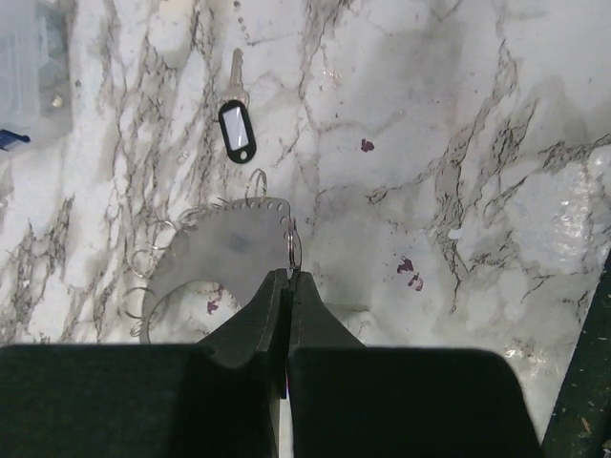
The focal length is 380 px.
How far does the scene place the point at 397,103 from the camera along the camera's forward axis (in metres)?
0.23

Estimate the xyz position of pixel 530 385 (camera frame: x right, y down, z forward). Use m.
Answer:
(0.116, 0.080, 0.193)

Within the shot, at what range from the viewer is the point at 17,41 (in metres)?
0.31

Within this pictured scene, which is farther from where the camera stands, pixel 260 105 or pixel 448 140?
pixel 260 105

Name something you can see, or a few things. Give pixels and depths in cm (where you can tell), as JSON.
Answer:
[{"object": "grey plate", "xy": [229, 243], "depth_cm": 26.1}, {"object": "small wire ring", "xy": [295, 251]}]

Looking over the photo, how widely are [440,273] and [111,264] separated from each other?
249 mm

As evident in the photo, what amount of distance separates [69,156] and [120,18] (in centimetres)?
12.9

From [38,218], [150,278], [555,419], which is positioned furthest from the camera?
[38,218]

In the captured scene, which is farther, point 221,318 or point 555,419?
point 221,318

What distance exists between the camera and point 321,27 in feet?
0.84

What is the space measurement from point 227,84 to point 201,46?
44 millimetres

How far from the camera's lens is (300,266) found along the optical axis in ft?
0.78

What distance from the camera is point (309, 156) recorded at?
249 mm

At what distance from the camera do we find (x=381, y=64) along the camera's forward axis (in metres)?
0.24

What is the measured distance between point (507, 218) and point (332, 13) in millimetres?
177

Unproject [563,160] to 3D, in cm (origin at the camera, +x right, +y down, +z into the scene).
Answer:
(13.7, -3.9, 19.9)

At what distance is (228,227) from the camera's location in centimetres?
26.3

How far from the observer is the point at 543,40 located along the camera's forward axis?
208mm
